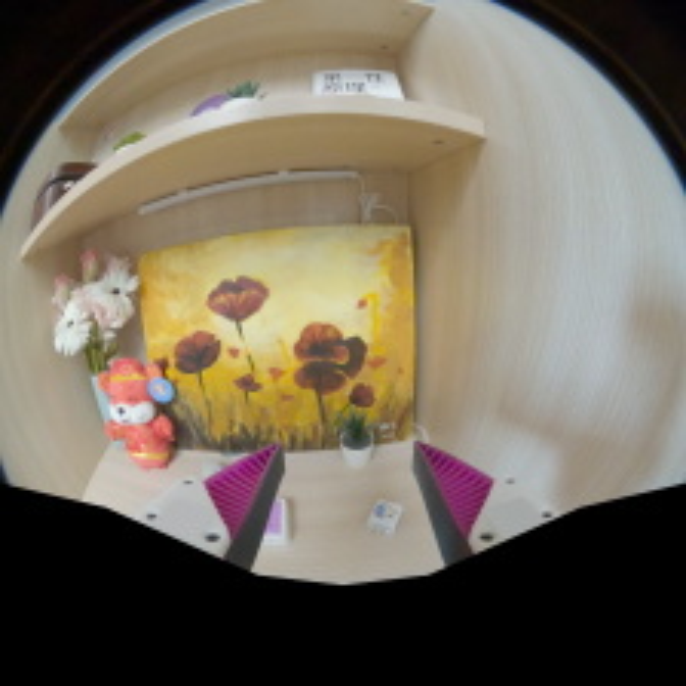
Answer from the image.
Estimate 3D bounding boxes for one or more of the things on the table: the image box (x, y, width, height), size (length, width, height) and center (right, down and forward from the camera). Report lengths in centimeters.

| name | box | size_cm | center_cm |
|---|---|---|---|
| small white card | [368, 499, 36, 37] | [4.7, 4.4, 2.7] | [6.3, 25.9, 33.2] |

